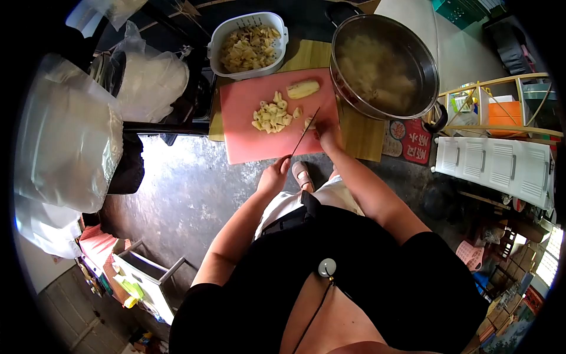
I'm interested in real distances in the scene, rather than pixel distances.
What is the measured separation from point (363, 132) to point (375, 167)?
29.66 inches

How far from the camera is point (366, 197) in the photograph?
0.359m

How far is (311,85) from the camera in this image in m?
0.470

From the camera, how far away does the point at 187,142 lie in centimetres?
124.3

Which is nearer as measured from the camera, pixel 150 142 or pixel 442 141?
pixel 442 141

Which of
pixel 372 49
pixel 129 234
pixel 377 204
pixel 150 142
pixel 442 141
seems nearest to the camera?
pixel 377 204

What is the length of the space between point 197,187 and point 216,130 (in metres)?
0.924

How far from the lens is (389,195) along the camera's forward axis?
330mm

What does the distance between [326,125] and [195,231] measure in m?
1.412

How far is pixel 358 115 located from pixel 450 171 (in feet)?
3.296

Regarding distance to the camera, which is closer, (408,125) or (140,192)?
(408,125)

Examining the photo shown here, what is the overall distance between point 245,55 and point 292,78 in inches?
6.67

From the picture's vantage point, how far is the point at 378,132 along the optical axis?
0.541m

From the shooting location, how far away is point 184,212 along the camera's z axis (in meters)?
1.350

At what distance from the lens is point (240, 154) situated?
557 mm

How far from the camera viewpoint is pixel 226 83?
0.527 meters

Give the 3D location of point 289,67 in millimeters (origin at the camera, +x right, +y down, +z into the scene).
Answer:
(-7, -374, 506)

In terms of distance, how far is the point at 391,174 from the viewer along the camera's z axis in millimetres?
1232

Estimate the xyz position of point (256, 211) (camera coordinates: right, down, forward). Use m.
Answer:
(-0.081, 0.066, 0.405)

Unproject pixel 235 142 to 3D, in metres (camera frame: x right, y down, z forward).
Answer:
(-0.181, -0.128, 0.551)

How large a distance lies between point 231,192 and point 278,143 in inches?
35.01

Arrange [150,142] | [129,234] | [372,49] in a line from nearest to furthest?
[372,49] < [150,142] < [129,234]
